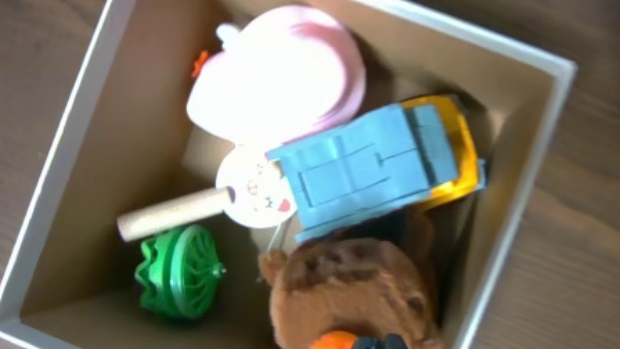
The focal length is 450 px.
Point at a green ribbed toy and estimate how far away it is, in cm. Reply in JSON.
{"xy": [180, 270], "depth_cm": 23.0}
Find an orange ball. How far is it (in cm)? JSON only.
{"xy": [331, 346], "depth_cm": 16.8}
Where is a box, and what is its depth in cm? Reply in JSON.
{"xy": [132, 158], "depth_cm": 23.0}
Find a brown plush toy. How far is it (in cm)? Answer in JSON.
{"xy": [353, 288], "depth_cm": 17.5}
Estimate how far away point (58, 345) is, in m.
0.191
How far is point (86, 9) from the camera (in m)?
0.289
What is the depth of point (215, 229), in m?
0.281
